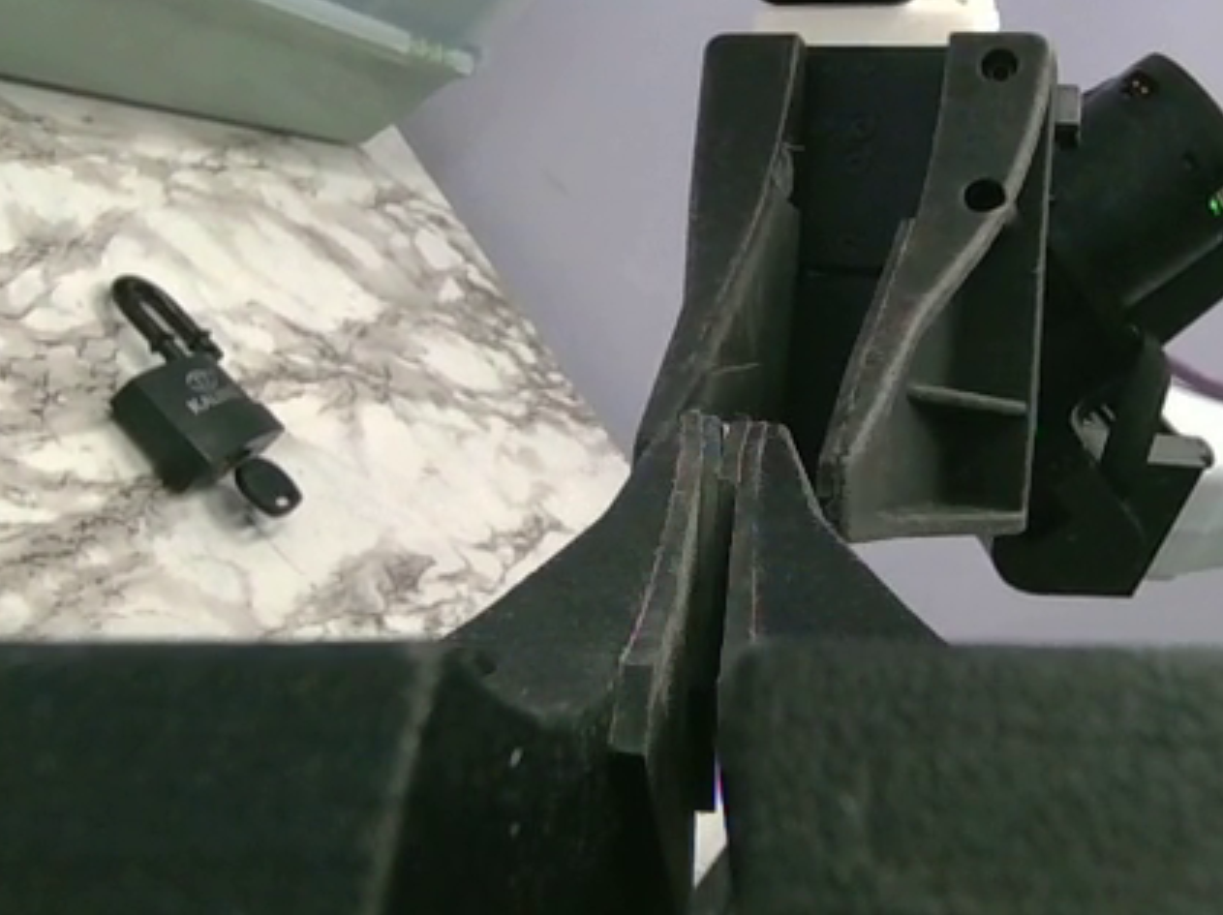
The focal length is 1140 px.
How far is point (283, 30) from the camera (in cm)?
61.7
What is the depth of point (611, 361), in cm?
91.2
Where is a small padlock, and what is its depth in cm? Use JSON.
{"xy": [198, 425], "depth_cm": 45.4}
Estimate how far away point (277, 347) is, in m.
0.58
